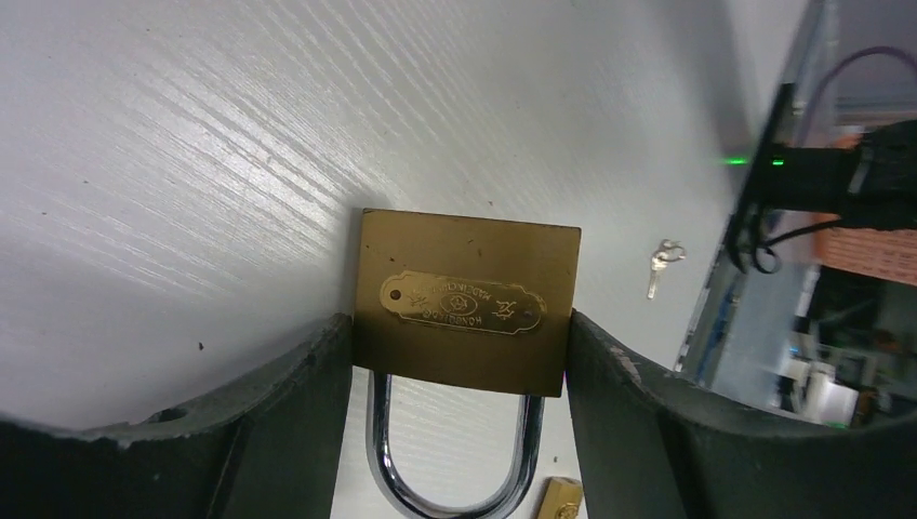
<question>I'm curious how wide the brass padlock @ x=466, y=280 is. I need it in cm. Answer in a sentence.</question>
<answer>I'd estimate 6.4 centimetres.</answer>
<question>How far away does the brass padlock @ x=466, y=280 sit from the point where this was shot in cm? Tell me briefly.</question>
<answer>About 13.7 centimetres from the camera.</answer>
